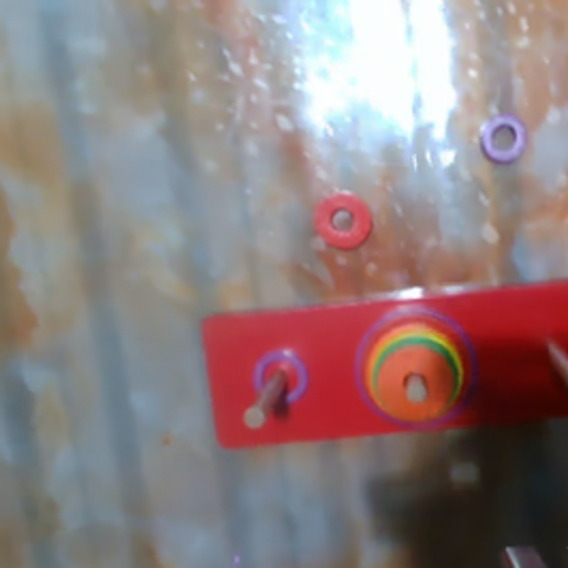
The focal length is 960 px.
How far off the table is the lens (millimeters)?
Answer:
417 millimetres
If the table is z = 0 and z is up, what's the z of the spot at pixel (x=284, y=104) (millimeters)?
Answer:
0 millimetres
